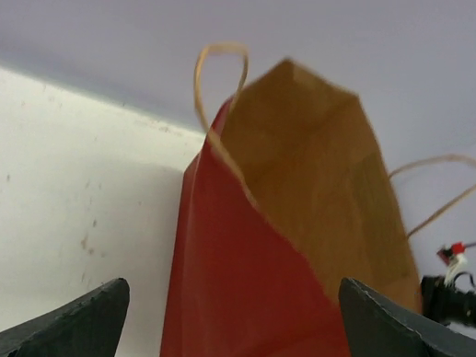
Is the bag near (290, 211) leftward or rightward of the gripper?
A. right
B. left
A
In gripper-forward terms, how far away is the bag from the tips?
A. 17.7 centimetres
B. 25.6 centimetres
B
